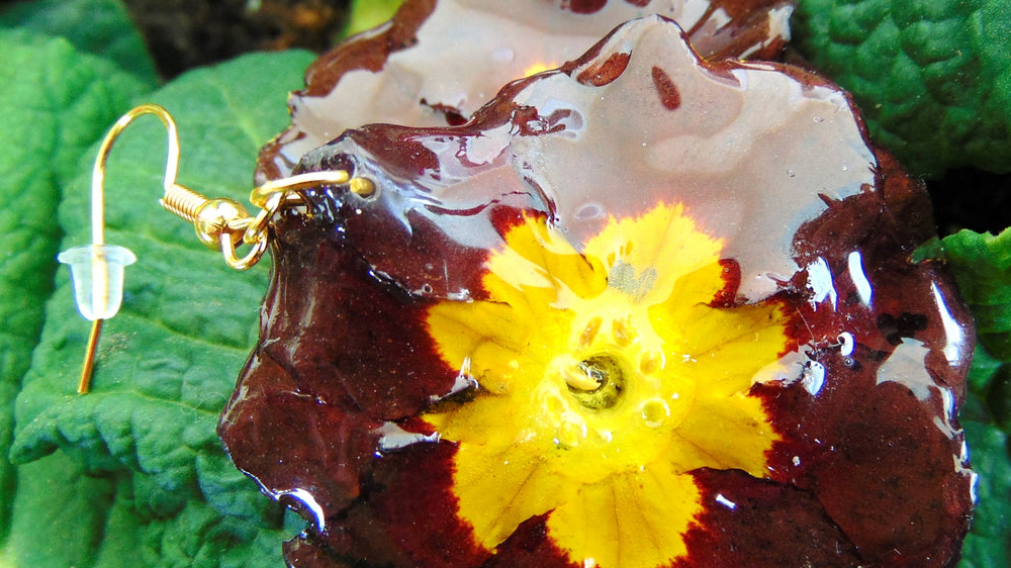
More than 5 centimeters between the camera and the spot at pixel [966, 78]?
yes
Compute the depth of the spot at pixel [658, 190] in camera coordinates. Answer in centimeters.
8.5 centimeters
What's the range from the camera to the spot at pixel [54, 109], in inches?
4.3 inches
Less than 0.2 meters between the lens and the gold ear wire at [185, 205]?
yes
